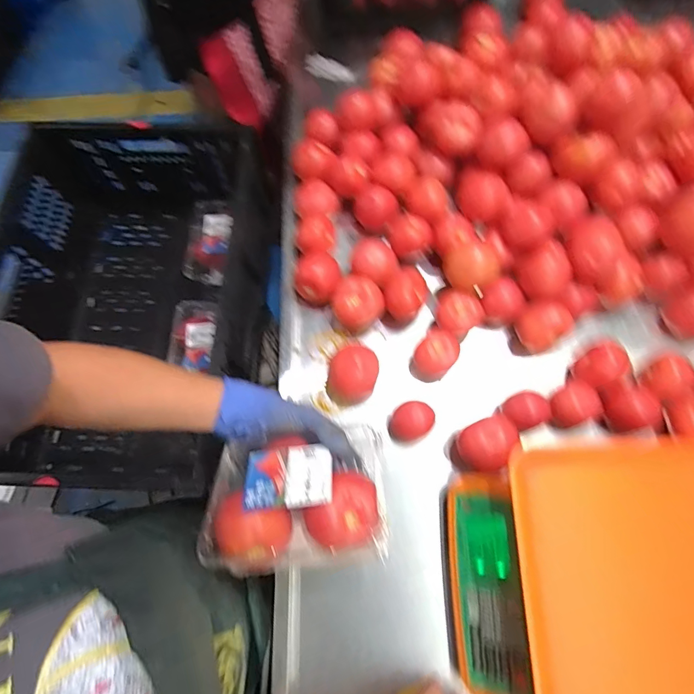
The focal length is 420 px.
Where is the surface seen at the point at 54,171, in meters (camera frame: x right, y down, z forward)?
(-0.553, -0.333, 0.785)

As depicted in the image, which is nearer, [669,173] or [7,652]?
[7,652]

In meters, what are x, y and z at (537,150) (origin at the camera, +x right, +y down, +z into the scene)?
(0.268, -0.276, 0.585)

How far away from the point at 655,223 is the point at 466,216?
0.822 feet

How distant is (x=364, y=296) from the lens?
1.839 ft

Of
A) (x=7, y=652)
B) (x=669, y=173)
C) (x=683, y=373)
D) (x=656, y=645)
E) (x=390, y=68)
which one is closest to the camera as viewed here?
(x=7, y=652)

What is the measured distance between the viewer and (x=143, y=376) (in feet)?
1.284

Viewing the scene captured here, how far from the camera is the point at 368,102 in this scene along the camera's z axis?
25.59 inches

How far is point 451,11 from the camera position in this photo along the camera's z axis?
77.0 cm

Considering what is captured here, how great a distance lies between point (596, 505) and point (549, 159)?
45.4 cm

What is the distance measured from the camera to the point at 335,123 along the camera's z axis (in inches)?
26.21

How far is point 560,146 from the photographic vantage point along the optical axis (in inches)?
22.46

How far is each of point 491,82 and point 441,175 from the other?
0.135 m

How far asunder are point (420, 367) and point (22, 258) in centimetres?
68.2

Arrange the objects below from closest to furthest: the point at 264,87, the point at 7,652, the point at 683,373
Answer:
the point at 7,652
the point at 683,373
the point at 264,87

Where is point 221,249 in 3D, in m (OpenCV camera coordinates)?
(-0.237, -0.183, 0.783)

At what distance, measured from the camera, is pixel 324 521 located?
1.181 ft

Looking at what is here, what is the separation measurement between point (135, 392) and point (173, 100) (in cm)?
186.8

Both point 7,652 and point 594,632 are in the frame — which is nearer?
point 7,652

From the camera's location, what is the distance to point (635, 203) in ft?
1.863

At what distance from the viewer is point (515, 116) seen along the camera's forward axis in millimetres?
587

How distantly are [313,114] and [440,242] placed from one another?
31.2 cm

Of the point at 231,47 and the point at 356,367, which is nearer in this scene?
the point at 356,367
